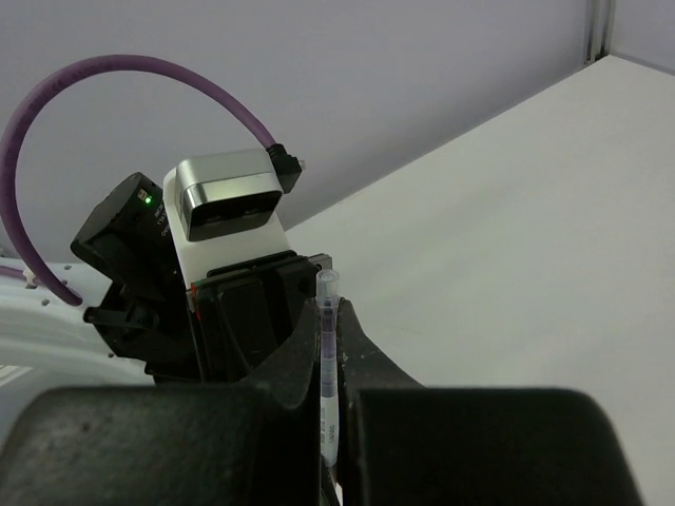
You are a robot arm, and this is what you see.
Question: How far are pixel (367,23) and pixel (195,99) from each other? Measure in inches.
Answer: 10.4in

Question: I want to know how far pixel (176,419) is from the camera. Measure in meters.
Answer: 0.033m

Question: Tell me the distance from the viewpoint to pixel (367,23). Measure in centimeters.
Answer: 57.8cm

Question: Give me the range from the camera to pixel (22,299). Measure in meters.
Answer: 0.309m

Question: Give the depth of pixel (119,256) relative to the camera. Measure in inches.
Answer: 9.7in

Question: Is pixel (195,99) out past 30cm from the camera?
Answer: yes

